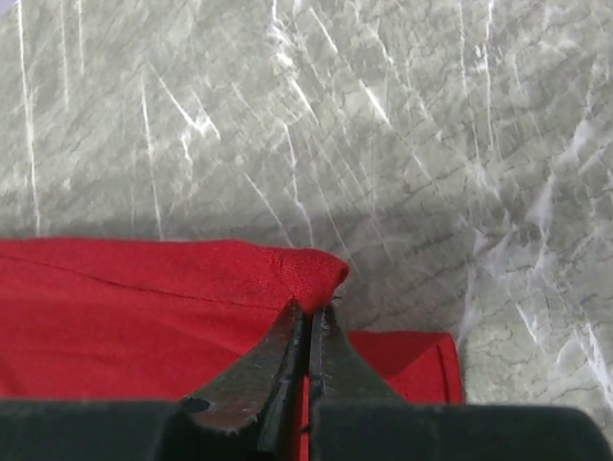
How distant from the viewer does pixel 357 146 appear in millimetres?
226

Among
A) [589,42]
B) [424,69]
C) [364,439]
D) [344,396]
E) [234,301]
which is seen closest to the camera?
[364,439]

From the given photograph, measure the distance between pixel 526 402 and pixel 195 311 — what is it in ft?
0.55

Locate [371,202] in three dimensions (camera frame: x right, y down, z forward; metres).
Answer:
(0.029, -0.012, 0.223)

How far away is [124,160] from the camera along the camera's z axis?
0.995 feet

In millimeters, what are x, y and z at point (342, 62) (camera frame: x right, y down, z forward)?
(16, -75, 228)

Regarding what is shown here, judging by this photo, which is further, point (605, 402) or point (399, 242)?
point (399, 242)

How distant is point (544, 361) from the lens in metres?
0.19

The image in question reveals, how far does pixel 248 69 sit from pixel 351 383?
0.667ft

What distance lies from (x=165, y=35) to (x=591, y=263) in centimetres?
24.0

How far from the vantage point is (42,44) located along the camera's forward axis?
337mm

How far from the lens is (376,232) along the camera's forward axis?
223mm

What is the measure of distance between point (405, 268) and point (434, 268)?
1.3 cm

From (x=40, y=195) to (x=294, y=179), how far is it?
0.20 meters

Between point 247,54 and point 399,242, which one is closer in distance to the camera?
point 399,242

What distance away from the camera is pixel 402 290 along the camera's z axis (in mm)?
218

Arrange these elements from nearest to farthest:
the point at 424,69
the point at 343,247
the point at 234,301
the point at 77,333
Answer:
the point at 424,69 → the point at 343,247 → the point at 234,301 → the point at 77,333

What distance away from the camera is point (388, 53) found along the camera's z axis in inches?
8.53

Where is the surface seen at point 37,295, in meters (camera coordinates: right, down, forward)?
(-0.176, 0.042, 0.334)

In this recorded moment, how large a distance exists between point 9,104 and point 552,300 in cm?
36.4

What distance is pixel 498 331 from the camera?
0.20 m

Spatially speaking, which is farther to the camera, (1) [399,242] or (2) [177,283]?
(2) [177,283]

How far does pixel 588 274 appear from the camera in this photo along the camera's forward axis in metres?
0.18
